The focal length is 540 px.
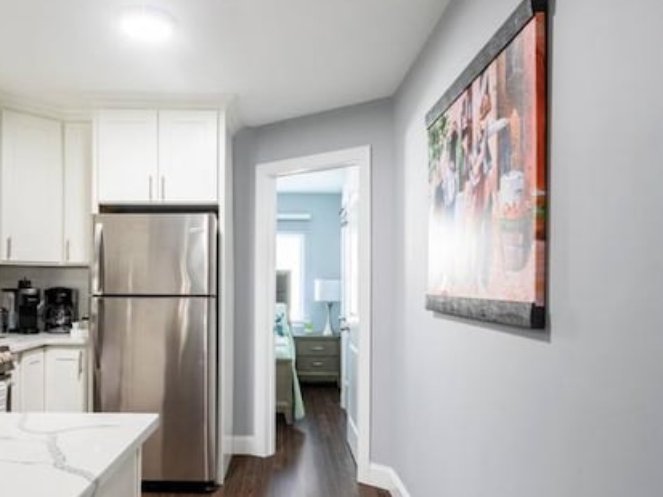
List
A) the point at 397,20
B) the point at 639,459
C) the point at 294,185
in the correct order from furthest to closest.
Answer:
1. the point at 294,185
2. the point at 397,20
3. the point at 639,459

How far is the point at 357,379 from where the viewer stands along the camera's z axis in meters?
3.86

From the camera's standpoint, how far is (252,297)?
391 cm

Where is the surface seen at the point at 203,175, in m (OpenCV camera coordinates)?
(-0.82, -0.46, 3.39)

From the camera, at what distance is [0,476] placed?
823mm

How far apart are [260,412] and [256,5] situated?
8.82ft

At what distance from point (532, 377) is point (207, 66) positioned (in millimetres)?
2281

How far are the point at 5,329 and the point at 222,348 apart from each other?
5.13 feet

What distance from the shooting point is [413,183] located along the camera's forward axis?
3.02 meters

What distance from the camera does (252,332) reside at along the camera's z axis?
388 cm

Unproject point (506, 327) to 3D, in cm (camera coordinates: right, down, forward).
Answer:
(54, 25, 175)

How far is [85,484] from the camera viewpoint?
2.69 feet

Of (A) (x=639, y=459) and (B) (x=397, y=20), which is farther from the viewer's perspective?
(B) (x=397, y=20)

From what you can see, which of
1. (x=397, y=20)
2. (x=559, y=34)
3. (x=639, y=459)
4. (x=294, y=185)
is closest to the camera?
(x=639, y=459)

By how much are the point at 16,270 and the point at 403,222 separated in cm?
277

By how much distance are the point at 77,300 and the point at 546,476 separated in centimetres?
331

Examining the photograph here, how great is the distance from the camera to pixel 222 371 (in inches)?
131

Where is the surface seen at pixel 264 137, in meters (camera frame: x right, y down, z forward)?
(-0.51, -0.82, 4.01)

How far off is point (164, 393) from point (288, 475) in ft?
3.32

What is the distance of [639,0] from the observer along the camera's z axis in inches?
45.4

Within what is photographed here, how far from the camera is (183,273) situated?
3.22m

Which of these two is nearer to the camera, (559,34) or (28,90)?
(559,34)
